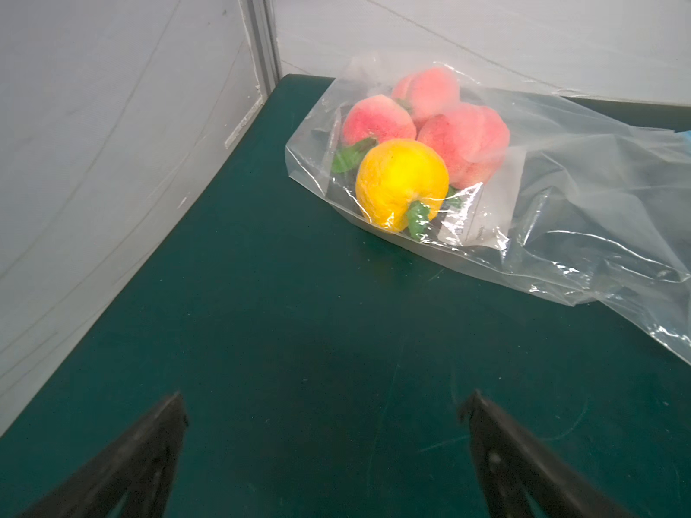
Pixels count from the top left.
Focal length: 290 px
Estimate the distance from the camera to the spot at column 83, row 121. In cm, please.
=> 22.8 cm
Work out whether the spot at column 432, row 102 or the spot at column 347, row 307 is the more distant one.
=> The spot at column 432, row 102
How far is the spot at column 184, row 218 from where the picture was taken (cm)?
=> 28.2 cm
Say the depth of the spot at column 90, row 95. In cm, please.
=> 23.0 cm
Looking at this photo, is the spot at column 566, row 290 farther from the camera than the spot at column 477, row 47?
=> Nope
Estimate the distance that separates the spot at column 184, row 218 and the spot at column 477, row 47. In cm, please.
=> 39.8 cm
